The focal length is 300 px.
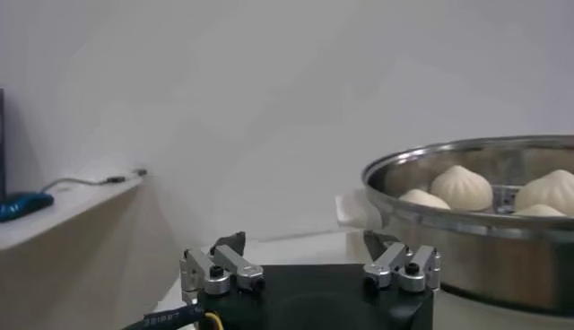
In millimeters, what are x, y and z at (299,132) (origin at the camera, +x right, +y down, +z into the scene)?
(27, -85, 671)

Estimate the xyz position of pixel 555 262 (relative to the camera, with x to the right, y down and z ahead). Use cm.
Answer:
(18.1, 6.2, 19.7)

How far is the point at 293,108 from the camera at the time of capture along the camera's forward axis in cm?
65.9

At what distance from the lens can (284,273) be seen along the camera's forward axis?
6.69 inches

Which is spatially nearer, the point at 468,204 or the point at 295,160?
the point at 468,204

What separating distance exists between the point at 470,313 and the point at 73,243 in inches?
35.80

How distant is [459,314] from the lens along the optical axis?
0.800 ft

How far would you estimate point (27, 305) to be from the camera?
0.84 metres

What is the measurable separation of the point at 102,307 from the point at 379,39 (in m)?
1.00

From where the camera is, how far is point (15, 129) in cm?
72.0

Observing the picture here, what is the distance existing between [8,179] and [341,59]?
87.6 centimetres

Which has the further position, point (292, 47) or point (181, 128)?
point (181, 128)

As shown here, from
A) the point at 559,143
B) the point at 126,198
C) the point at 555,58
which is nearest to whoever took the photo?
the point at 559,143

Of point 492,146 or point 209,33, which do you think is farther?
point 209,33

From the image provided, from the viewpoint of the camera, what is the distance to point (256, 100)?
662 millimetres

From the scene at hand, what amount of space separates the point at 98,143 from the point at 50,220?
29.5 centimetres

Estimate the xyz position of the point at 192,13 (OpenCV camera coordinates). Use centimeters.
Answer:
(-20.2, -33.2, 62.7)

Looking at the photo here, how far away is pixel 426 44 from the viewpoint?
605 mm

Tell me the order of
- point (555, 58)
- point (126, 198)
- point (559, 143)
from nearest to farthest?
1. point (559, 143)
2. point (555, 58)
3. point (126, 198)

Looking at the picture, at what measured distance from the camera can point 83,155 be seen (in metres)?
0.73

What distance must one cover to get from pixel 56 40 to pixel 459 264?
86.3 centimetres

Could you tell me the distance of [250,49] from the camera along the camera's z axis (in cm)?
63.6

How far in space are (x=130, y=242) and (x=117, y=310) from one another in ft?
0.74
